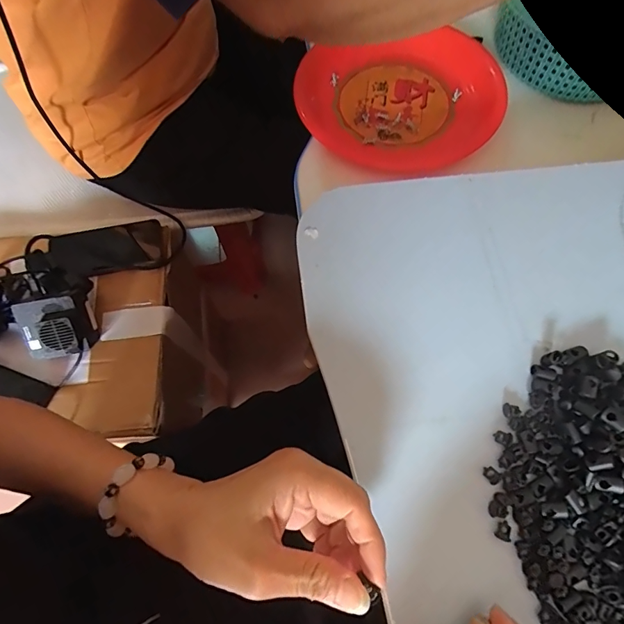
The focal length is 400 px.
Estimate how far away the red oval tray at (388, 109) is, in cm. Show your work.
Edge pixels: (293, 97), (508, 97)
True span ≈ 24.7 cm
Span in pixels = 508 - 293 = 215 px
Depth = focal length * true span / span in pixels = 400 * 24.7 / 215 = 46.0 cm
